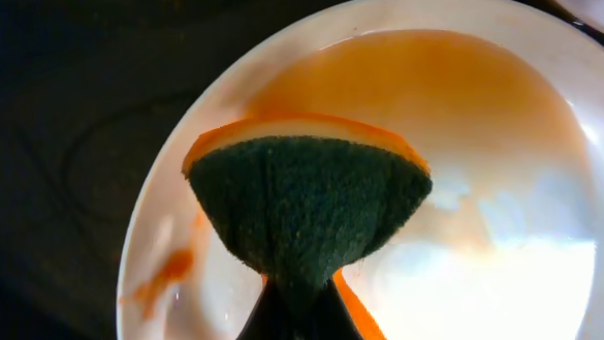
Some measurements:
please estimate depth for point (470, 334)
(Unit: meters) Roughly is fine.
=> about 0.13 meters
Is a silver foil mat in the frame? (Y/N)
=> N
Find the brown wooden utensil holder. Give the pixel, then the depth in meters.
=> brown wooden utensil holder not found
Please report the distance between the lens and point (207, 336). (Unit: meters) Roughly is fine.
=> about 0.12 meters
